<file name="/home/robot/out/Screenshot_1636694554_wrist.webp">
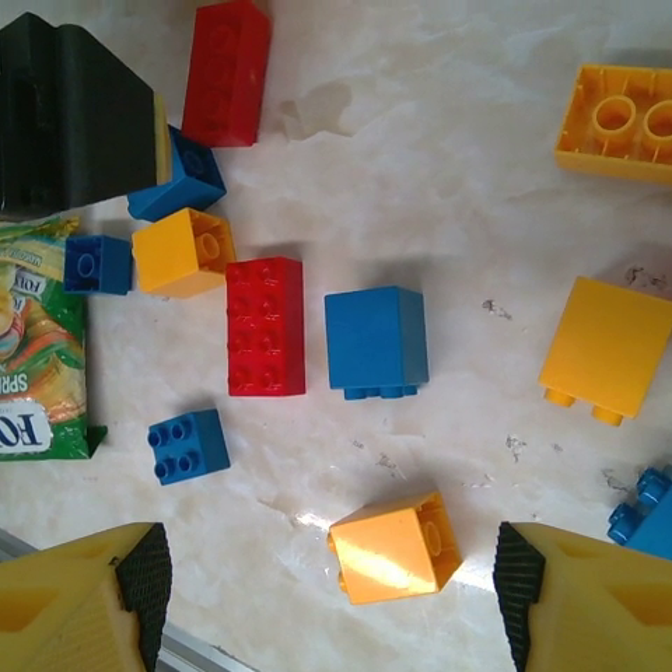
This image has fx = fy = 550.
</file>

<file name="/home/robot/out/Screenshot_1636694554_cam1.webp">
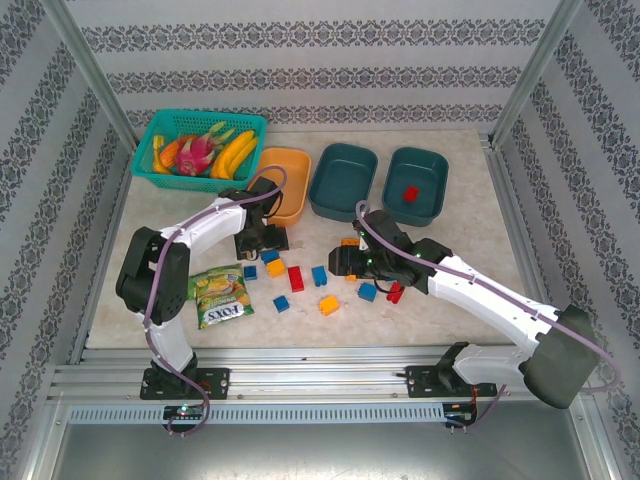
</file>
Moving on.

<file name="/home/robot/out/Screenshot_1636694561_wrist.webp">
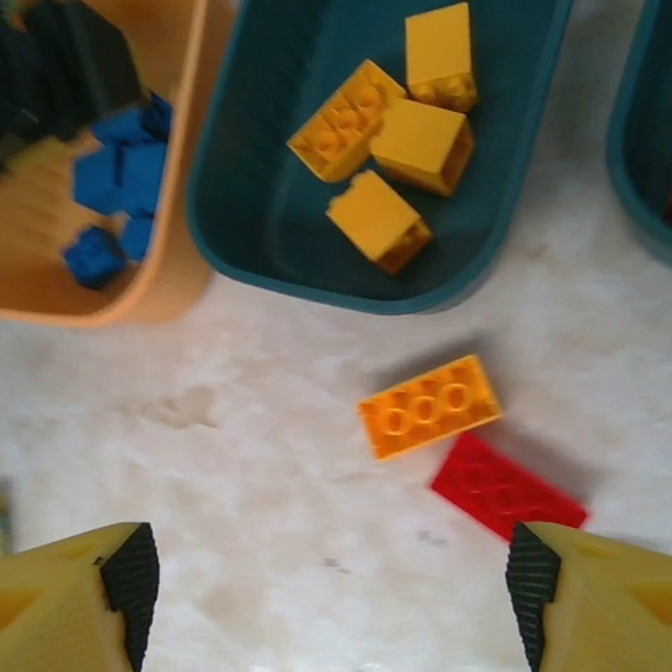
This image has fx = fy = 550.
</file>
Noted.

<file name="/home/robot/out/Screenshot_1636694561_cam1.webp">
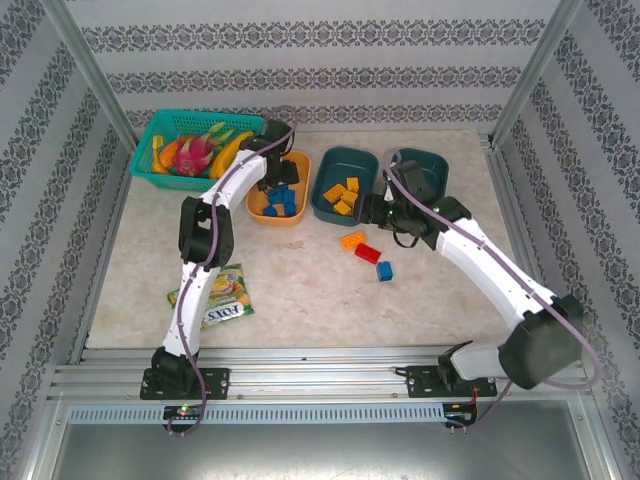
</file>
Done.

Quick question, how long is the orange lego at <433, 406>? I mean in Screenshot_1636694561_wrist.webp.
6.5 cm
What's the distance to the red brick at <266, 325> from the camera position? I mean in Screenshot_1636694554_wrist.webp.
25.2 cm
